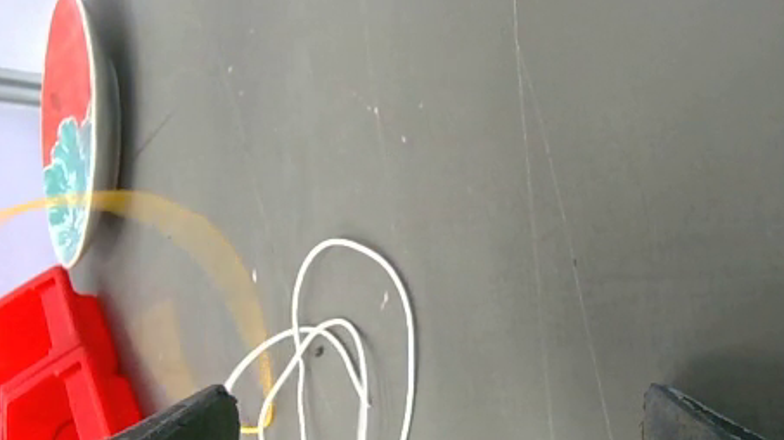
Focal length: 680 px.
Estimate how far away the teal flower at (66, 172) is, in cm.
61.4
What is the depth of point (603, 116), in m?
0.16
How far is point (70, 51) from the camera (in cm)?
55.6
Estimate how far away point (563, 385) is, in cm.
17.4
